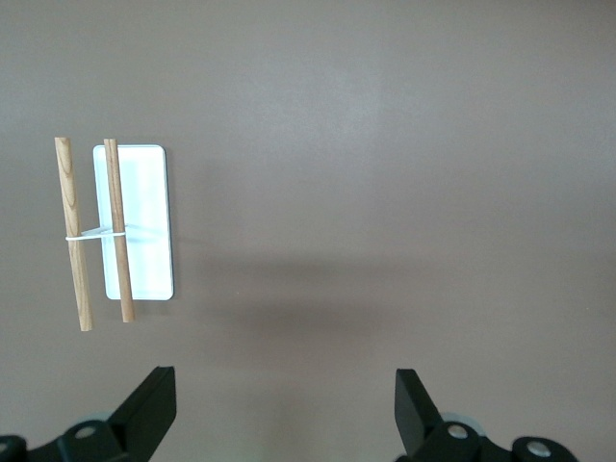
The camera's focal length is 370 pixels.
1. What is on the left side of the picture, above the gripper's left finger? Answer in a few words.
Two wooden sticks and a white panel
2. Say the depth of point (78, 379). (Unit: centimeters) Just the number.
62.6
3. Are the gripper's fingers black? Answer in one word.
Yes
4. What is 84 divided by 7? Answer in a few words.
Twelve
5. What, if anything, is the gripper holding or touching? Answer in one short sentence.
The gripper isn't holding or touching any object.
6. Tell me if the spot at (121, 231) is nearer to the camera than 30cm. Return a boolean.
False
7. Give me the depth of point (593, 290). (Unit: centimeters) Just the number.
58.0
